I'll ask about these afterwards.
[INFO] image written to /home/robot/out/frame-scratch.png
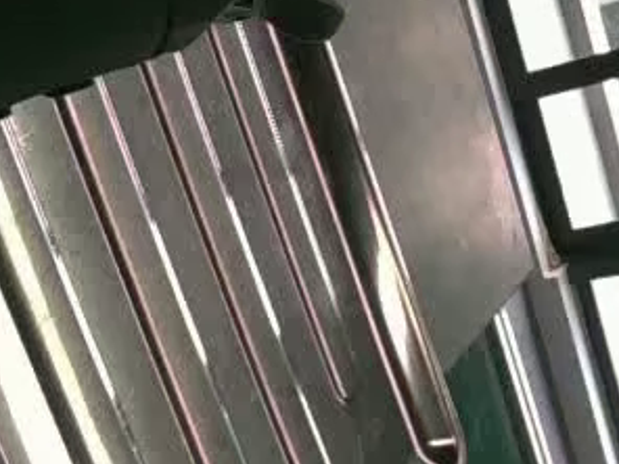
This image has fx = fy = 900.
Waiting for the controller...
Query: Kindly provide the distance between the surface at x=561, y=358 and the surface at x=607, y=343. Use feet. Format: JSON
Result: {"answer_ft": 0.5}
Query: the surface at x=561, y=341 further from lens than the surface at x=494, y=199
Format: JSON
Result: {"answer": true}
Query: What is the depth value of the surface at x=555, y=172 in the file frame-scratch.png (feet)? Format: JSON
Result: {"answer_ft": 9.0}
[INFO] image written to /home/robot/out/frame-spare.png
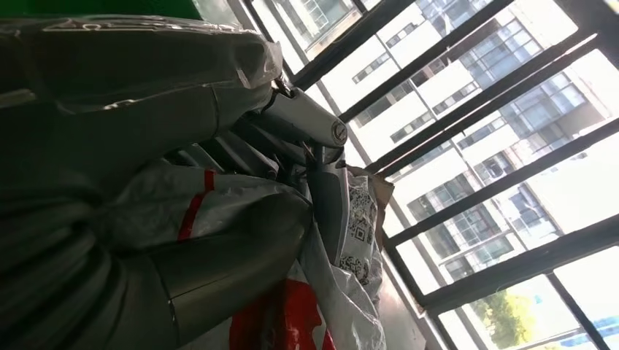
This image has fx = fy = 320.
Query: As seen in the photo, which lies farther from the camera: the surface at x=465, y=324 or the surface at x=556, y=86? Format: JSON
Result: {"answer": "surface at x=465, y=324"}
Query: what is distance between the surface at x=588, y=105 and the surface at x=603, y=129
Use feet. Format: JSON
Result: {"answer_ft": 0.6}
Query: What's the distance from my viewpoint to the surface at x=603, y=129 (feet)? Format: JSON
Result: {"answer_ft": 6.1}
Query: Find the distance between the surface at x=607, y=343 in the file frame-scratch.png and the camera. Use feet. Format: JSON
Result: {"answer_ft": 9.4}
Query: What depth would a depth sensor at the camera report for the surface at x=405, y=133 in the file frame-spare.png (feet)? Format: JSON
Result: {"answer_ft": 8.0}
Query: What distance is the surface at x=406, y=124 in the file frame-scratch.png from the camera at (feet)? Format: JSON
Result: {"answer_ft": 2.2}
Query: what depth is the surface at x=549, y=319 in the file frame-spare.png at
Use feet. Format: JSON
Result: {"answer_ft": 6.9}
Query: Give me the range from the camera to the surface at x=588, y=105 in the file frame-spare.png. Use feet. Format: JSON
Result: {"answer_ft": 6.2}
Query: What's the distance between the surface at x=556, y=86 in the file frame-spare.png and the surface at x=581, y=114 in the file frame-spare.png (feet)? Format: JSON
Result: {"answer_ft": 0.7}
